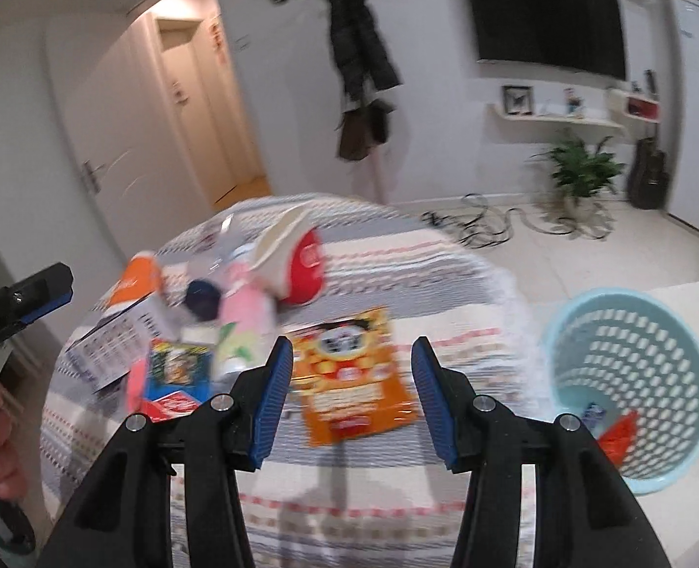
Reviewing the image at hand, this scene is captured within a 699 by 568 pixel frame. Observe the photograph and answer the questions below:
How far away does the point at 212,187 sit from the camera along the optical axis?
9.292 ft

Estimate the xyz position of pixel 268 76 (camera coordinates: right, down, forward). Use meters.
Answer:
(-0.475, -1.187, 1.395)

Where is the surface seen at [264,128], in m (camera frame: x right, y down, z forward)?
(-0.520, -0.944, 1.615)

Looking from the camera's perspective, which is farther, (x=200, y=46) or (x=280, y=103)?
(x=200, y=46)

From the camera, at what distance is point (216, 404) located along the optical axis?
0.075m

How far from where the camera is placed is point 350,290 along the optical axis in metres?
0.291

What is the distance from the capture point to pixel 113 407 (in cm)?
21.7

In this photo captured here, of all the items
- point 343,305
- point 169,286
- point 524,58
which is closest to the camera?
point 343,305

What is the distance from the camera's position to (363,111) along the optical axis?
122.6 centimetres

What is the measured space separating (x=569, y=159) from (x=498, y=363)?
1677mm

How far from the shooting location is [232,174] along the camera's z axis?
3.239m

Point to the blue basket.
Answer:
(630,386)

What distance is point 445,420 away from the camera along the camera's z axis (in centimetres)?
8.0

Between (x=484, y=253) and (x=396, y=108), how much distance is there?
3.015 feet

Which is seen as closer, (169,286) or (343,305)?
(343,305)

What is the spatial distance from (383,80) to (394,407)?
1.278 m

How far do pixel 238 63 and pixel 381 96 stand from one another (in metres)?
0.881

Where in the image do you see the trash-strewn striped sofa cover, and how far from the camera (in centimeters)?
(405, 268), 29.7 centimeters

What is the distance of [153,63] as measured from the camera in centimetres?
151.4
